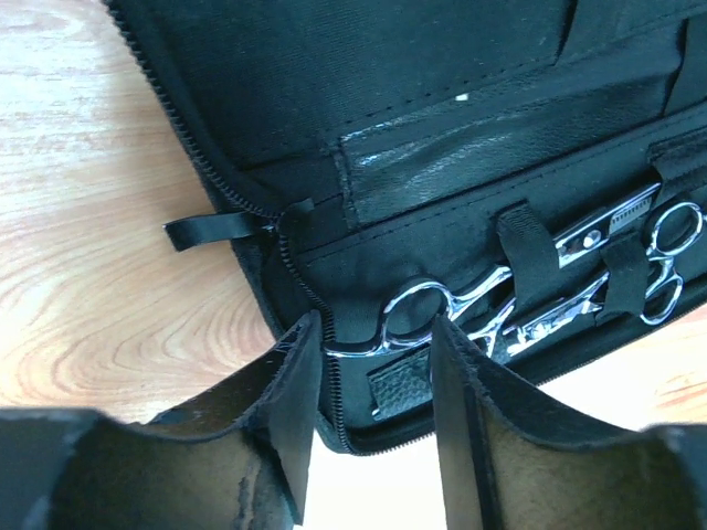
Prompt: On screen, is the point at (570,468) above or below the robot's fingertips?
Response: below

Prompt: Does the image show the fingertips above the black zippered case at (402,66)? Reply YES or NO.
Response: NO

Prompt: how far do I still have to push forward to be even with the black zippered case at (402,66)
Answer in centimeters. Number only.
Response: 3.8

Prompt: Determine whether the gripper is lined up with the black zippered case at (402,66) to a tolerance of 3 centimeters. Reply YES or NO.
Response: NO

